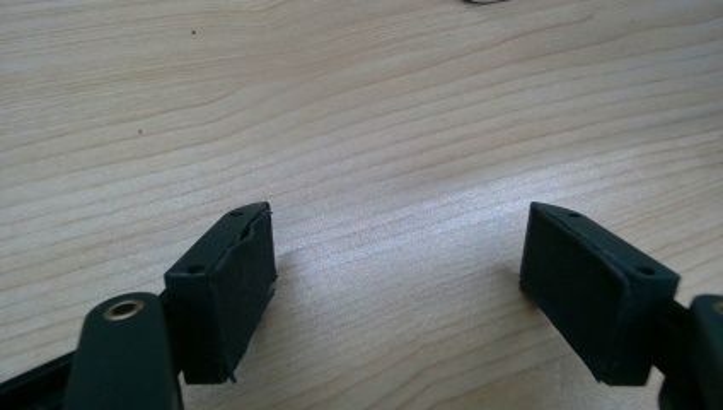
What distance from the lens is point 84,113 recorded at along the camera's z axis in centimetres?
13.7

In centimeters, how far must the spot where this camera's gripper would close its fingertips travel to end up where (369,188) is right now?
1.6

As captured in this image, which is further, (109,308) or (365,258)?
(365,258)

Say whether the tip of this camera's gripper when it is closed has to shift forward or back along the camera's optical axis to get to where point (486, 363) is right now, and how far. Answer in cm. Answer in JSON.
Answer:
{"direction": "back", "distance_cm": 1.9}

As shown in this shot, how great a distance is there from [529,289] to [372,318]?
1.73 inches

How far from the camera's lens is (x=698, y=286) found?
104 mm

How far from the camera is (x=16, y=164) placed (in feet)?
0.413

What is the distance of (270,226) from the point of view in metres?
0.090

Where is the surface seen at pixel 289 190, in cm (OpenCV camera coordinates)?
(-2.4, -0.5, 12.0)

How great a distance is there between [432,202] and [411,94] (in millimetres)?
47

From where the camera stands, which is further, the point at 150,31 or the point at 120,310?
the point at 150,31

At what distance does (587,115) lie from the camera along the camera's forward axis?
135mm

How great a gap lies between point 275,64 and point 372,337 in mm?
112

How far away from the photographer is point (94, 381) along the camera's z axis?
4.8 centimetres

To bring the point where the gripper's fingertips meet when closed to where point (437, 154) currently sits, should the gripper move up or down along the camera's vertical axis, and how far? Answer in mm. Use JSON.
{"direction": "up", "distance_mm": 25}

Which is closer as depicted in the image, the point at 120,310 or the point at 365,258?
the point at 120,310

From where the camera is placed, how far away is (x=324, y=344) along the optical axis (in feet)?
0.319

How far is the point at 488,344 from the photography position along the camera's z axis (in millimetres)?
97

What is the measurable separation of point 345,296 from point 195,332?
1.82 inches

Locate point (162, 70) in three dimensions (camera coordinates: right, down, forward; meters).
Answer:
(-0.080, -0.054, 0.148)

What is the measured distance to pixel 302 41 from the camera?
0.156 meters

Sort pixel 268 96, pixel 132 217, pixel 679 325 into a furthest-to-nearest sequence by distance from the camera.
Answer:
1. pixel 268 96
2. pixel 132 217
3. pixel 679 325

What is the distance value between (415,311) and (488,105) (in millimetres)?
83

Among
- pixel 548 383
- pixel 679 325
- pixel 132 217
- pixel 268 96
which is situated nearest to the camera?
pixel 679 325

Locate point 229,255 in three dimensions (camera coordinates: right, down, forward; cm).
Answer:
(-2.5, 0.9, 6.9)

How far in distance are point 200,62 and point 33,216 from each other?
80 millimetres

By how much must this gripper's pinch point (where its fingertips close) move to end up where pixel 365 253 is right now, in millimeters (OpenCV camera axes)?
(-8, 7, -4)
